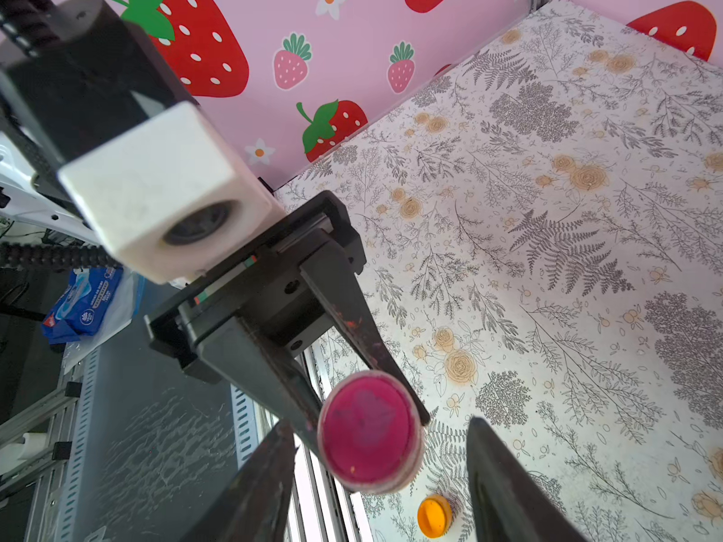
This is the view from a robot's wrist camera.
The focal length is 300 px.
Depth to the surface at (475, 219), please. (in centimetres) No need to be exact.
Somewhere near 47 centimetres.
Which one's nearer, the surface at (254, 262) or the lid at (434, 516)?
The surface at (254, 262) is closer.
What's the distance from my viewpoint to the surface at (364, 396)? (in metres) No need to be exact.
About 0.09 metres.
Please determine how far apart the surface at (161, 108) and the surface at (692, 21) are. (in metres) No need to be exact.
Around 0.71 metres.
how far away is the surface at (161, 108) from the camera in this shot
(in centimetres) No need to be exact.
It's about 6 centimetres away.
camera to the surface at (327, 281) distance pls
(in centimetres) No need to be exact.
Maybe 13 centimetres.
